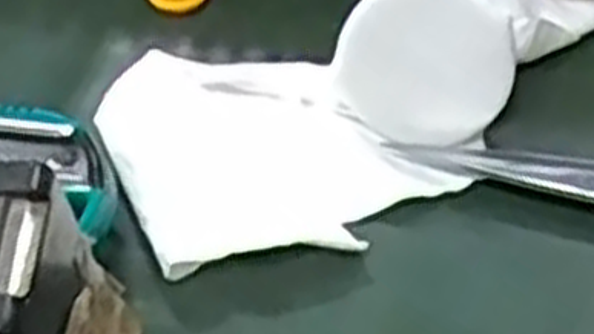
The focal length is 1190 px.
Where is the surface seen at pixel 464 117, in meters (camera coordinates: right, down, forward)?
(0.051, -0.015, 0.361)

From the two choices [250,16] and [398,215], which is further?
[250,16]

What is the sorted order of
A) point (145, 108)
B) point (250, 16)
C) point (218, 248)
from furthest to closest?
point (250, 16), point (145, 108), point (218, 248)

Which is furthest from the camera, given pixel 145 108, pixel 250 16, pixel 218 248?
pixel 250 16

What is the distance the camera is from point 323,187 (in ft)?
1.180

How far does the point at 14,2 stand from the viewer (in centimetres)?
43.3

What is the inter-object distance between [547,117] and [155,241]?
0.423 feet

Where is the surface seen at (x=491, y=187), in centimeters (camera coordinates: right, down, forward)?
(5.9, 0.6, 35.7)

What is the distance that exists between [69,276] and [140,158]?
0.080 meters

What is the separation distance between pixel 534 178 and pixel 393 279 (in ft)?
0.182

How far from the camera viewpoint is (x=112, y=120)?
1.240 ft

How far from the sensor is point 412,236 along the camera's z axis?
1.146ft

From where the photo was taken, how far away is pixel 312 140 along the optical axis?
370mm

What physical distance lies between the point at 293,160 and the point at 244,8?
92 millimetres

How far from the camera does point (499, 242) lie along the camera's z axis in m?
0.348

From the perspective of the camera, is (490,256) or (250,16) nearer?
(490,256)

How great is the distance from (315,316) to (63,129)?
0.305ft

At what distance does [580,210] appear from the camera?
0.350m

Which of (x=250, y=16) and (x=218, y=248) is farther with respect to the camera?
(x=250, y=16)

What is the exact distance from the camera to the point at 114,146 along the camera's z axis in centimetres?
37.1

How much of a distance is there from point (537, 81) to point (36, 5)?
17.7 cm

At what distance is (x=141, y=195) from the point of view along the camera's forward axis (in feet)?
1.167

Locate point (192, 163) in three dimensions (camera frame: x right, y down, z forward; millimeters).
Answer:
(-31, -1, 361)
